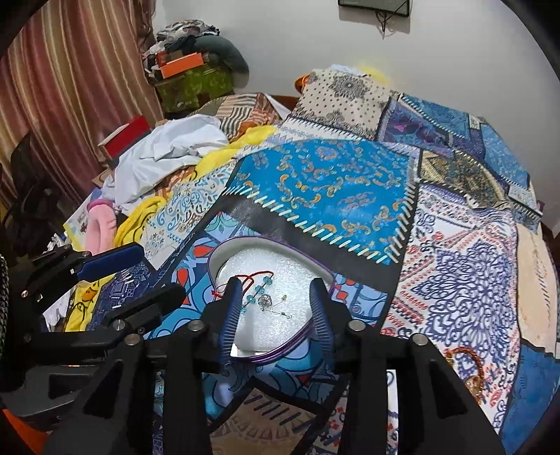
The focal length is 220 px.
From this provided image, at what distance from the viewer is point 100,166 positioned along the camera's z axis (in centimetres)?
117.3

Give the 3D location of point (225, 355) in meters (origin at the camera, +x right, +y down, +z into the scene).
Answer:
(-0.018, 0.048, 0.073)

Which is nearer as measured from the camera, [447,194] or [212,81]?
[447,194]

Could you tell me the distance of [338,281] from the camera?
18.4 centimetres

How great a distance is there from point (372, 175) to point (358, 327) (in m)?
0.231

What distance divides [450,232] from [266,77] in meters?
1.616

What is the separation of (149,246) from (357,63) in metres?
1.423

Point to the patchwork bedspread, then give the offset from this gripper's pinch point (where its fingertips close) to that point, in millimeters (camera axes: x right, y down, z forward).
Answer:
(325,182), offset (63, -96, 125)

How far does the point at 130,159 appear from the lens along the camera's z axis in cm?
61.0

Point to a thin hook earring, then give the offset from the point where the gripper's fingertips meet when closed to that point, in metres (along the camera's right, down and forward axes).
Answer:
[284, 312], offset (0.008, 0.022, 0.021)

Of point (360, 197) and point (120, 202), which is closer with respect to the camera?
point (360, 197)

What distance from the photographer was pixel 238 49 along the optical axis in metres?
1.172

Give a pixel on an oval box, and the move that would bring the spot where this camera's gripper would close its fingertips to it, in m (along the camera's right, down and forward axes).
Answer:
(269,354), offset (-0.003, 0.042, -0.005)

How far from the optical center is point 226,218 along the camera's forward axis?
0.736ft

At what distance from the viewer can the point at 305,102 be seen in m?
0.488

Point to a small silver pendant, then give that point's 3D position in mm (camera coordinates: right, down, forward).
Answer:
(265,300), at (-5, 52, 156)

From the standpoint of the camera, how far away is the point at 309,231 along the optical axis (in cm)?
22.0

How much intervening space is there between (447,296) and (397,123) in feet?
1.629

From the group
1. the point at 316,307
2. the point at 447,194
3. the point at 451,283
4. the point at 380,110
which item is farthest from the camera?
the point at 380,110

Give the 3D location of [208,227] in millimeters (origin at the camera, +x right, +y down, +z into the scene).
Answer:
(-68, -4, 222)

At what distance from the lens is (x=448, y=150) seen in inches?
12.17
